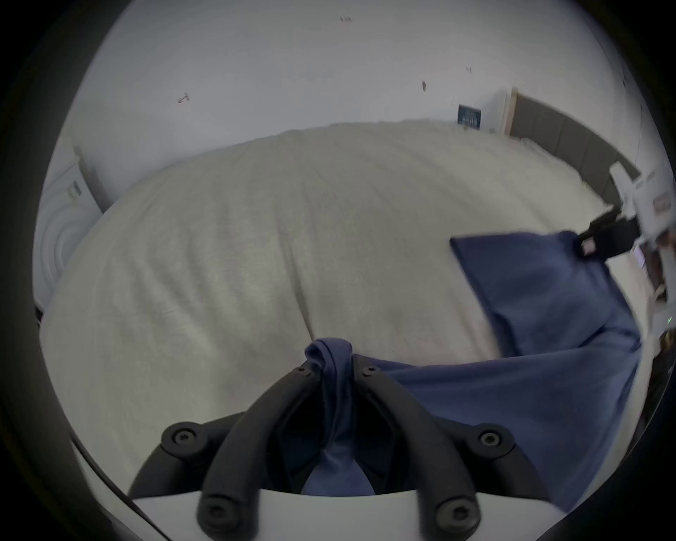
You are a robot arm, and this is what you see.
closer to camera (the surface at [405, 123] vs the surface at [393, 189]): The surface at [393, 189].
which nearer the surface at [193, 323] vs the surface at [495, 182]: The surface at [193, 323].
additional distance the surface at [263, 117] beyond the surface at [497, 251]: 44 centimeters.
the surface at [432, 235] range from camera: 18 centimeters.
